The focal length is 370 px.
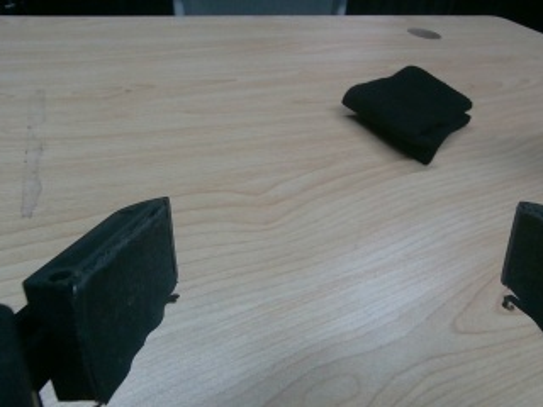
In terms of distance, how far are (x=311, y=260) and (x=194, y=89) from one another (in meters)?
0.21

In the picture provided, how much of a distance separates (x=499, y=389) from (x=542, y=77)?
44.0 cm

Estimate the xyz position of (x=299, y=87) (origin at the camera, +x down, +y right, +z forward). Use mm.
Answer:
(-109, 27, 346)

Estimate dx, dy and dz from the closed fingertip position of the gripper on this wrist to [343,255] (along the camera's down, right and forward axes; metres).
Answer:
(0.020, 0.018, 0.081)

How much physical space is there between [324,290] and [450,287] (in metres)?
0.07

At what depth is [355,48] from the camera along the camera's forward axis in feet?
1.46

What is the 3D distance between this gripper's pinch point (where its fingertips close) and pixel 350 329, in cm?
7.1

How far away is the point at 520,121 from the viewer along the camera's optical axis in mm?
327

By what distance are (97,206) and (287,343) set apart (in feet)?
0.43

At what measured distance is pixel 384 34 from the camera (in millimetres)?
497

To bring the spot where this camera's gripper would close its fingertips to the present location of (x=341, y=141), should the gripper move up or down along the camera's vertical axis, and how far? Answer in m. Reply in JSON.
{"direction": "up", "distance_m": 0.055}

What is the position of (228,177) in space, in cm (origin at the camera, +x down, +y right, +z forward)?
(-1.7, -2.7, 23.7)

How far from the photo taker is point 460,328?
0.535 feet

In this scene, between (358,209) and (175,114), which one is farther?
(175,114)

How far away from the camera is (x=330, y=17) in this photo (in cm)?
53.6

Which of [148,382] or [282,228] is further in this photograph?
[282,228]

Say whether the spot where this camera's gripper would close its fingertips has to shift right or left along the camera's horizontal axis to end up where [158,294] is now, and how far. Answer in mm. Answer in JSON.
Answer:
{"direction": "left", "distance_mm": 45}

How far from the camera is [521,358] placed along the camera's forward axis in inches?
6.01

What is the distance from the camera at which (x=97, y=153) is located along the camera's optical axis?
24.8 cm

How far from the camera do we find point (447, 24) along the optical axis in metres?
0.57

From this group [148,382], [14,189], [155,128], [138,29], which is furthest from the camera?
[138,29]

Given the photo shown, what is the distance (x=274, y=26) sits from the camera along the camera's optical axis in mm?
483

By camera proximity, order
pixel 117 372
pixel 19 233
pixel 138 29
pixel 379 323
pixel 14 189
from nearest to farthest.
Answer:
1. pixel 117 372
2. pixel 379 323
3. pixel 19 233
4. pixel 14 189
5. pixel 138 29

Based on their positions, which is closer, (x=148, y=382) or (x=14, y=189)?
(x=148, y=382)

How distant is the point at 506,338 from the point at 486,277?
0.115 feet

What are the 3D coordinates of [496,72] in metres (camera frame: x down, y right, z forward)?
(-0.160, 0.273, 0.422)

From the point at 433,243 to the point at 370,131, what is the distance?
0.12m
